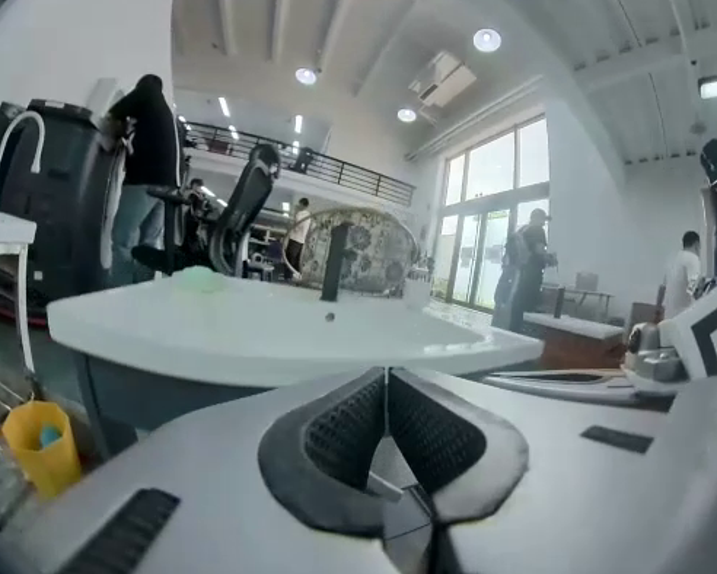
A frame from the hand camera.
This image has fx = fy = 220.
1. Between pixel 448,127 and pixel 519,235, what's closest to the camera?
Pixel 519,235.
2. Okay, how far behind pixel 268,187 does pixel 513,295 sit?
0.8 metres.
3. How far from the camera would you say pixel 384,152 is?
5.8 metres.
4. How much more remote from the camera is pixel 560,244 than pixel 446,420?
2.4 metres.
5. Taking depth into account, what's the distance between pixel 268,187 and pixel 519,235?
2.5 metres.
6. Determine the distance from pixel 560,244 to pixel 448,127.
4.2 metres.
